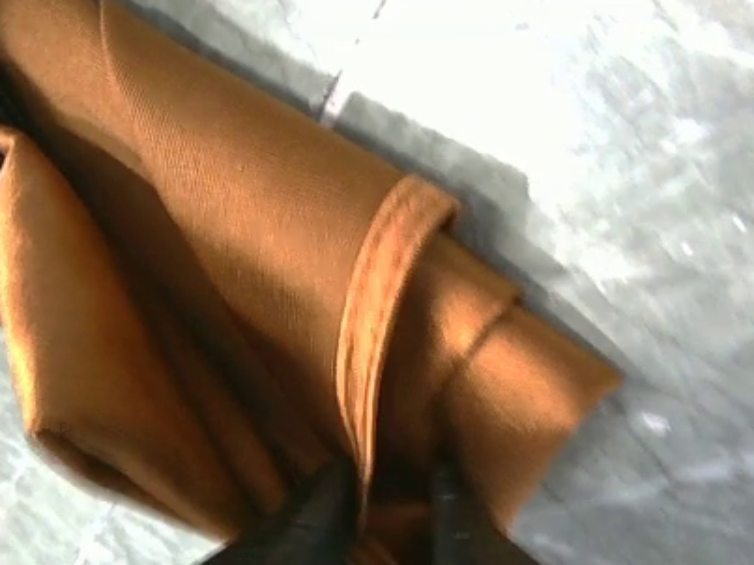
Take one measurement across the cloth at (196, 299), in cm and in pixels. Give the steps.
Actual span ≈ 7.0 cm
Endpoints: (92, 482), (302, 117)
Apparent span = √((302 - 92)² + (482 - 117)²) = 421 px
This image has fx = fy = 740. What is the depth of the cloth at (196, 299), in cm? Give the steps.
Distance = focal length · actual span / apparent span = 740 · 7.0 / 421 = 12.3 cm
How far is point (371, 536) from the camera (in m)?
0.141
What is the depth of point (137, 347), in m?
0.133
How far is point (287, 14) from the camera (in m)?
0.127
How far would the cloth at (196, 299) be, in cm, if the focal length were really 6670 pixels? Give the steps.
Distance = focal length · actual span / apparent span = 6670 · 7.0 / 421 = 110.9 cm
